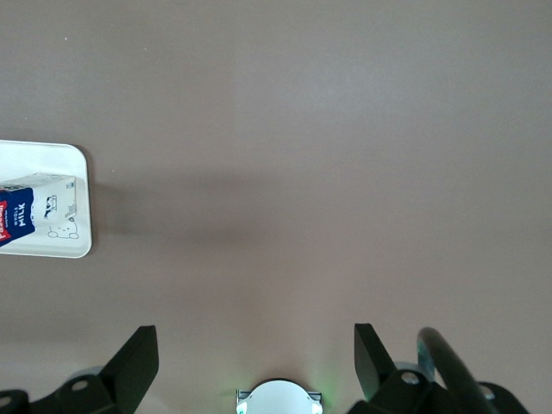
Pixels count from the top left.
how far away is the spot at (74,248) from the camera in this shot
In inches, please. 25.5 inches.
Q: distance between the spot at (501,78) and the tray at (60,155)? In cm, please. 79.4 centimeters.
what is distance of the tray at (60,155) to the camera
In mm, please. 606 millimeters.
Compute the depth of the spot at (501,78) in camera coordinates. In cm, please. 56.9 centimeters.
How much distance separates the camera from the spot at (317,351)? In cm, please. 70.5 centimeters.
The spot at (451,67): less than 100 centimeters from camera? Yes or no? Yes.
